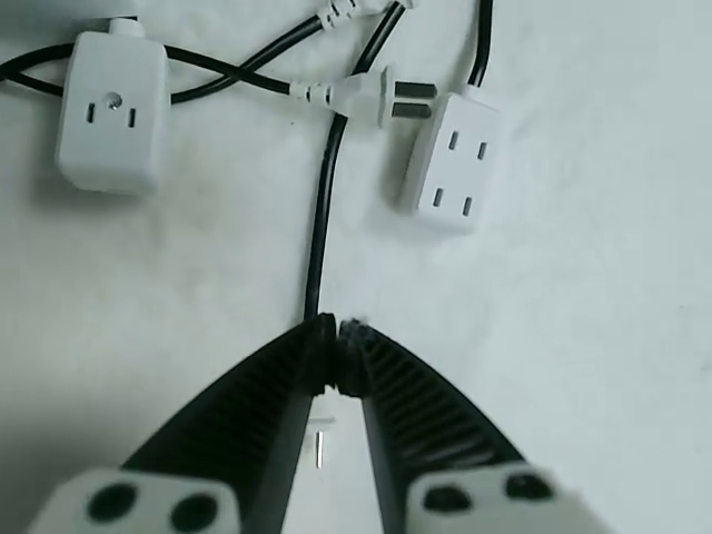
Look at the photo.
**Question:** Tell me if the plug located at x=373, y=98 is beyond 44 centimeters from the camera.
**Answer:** No.

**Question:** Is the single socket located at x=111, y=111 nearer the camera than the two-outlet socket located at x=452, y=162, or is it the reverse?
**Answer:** The single socket.

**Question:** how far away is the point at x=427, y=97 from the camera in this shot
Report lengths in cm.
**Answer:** About 18.9 centimeters.

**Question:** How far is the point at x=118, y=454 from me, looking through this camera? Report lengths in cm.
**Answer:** About 18.6 centimeters.

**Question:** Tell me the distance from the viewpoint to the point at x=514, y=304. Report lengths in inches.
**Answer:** About 8.4 inches.

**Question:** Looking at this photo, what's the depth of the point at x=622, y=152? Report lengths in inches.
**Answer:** About 8.7 inches.

